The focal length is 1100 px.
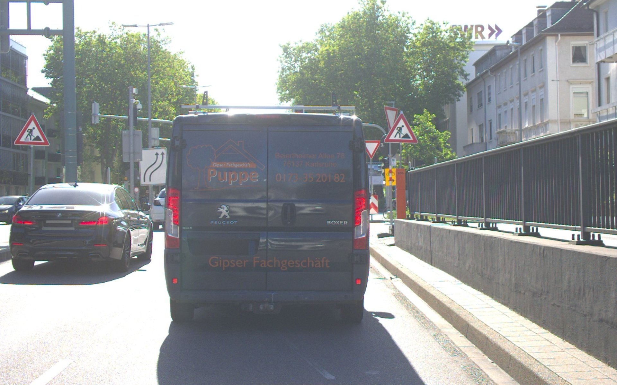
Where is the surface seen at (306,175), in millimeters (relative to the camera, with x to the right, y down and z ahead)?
(3, -128, 10521)

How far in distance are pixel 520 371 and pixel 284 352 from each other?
2.23m

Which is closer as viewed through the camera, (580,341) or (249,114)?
(580,341)

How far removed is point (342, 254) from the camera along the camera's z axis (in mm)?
10492

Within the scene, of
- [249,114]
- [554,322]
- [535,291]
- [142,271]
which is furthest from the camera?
[142,271]

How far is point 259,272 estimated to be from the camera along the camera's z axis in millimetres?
10476

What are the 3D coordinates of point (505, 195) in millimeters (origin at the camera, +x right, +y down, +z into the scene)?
(2461, 85, 13593)

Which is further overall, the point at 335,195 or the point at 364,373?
the point at 335,195

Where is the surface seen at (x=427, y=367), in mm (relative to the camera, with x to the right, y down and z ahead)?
(988, 1454, 8981)

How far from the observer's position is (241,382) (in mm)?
8226

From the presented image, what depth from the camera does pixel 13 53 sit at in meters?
31.3

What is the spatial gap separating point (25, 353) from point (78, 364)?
730mm

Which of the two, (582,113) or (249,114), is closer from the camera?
(249,114)

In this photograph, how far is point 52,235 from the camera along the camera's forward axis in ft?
54.8

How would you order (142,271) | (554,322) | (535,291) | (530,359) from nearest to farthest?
(530,359)
(554,322)
(535,291)
(142,271)

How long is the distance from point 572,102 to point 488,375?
64.9 meters

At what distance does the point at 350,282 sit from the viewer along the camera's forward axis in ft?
34.4

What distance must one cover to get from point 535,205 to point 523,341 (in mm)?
2901

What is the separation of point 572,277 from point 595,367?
1063 mm

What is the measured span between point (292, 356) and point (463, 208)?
8159 mm

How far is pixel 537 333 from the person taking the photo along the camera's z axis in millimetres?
9757

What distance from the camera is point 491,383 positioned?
825cm

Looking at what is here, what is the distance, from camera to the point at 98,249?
16.5m
